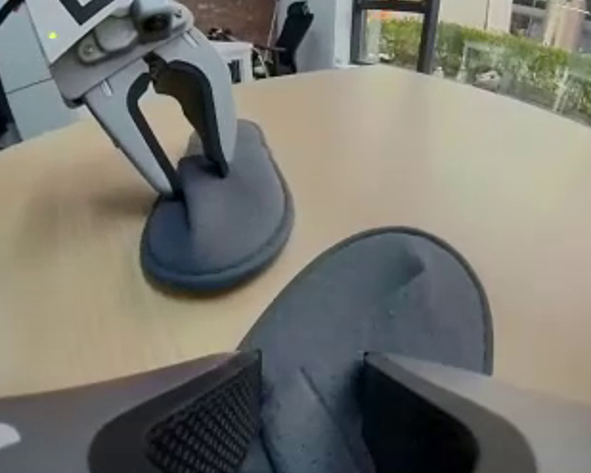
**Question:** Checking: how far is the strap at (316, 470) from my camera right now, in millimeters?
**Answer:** 85

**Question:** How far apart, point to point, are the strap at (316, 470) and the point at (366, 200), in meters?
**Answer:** 0.185

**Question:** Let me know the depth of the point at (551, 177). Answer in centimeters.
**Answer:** 24.9

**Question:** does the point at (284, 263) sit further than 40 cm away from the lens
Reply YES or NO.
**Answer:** NO

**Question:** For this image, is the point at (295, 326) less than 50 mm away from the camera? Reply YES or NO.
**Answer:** NO

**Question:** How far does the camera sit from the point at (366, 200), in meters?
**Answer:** 0.225

